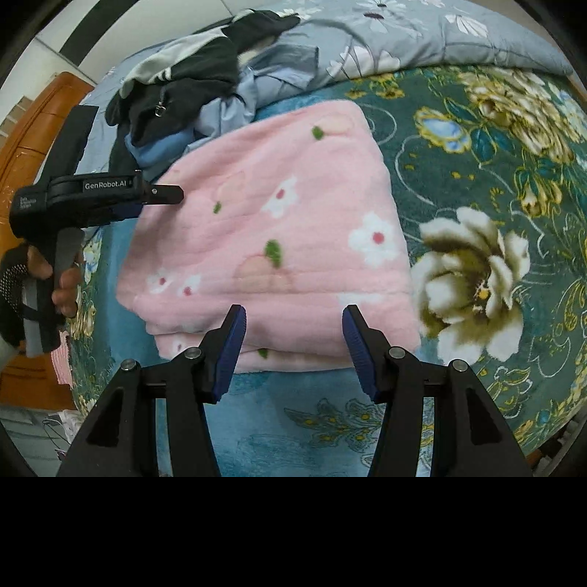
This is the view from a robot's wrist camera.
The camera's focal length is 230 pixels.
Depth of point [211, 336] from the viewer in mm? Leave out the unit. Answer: 87
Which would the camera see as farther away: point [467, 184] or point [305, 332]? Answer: point [467, 184]
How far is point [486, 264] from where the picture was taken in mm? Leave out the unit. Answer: 155
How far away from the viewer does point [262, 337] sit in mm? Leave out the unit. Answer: 140
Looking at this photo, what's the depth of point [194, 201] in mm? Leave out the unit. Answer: 191
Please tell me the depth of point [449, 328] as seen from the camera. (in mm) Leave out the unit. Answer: 157
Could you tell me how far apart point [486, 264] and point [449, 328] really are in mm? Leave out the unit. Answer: 71
